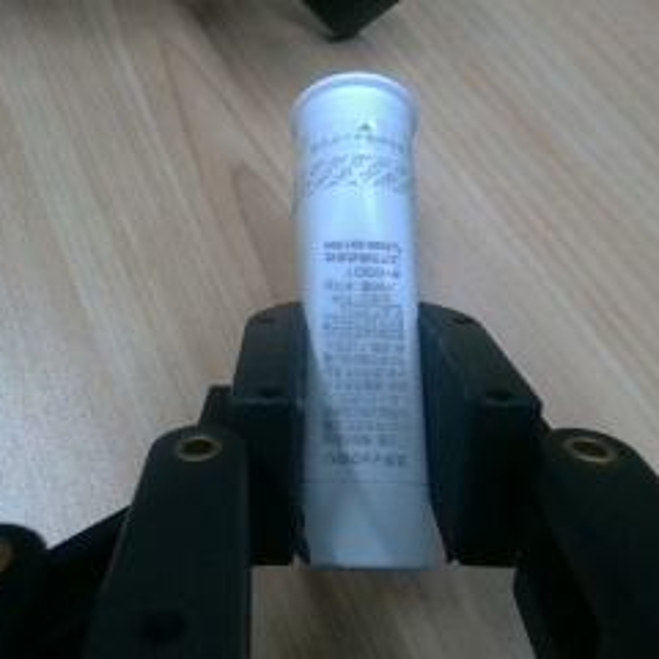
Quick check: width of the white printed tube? 1.8 centimetres
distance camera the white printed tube 9.5 centimetres
